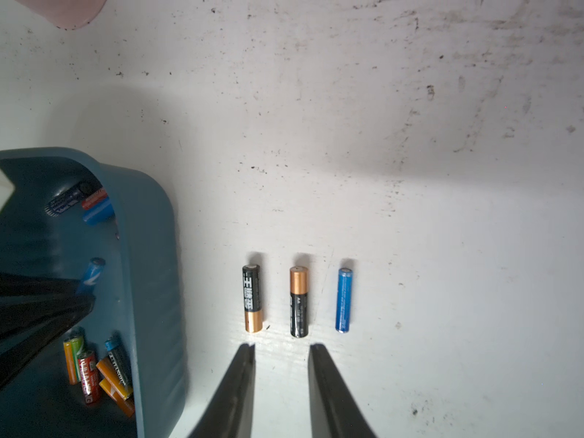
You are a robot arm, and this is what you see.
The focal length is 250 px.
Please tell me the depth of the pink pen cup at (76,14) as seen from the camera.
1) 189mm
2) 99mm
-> 1
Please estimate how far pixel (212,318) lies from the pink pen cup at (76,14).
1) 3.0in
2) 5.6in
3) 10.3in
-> 3
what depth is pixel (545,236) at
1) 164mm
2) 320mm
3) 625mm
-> 1
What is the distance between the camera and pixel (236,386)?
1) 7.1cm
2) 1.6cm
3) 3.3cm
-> 1
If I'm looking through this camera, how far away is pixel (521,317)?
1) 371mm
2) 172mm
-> 2
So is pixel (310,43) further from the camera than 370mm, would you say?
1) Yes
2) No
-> 2
